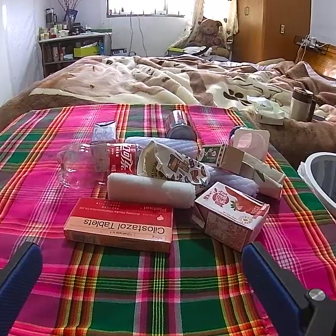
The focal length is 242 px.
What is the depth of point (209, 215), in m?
0.239
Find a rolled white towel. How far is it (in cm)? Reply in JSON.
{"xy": [150, 191], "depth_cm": 26.6}
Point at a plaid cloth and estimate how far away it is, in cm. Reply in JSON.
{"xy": [130, 291], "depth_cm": 19.4}
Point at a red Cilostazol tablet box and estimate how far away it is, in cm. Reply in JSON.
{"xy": [119, 225], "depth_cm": 24.1}
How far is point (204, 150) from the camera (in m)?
0.337
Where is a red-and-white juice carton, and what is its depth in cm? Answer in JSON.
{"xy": [231, 215], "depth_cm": 22.7}
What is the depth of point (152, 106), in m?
0.574
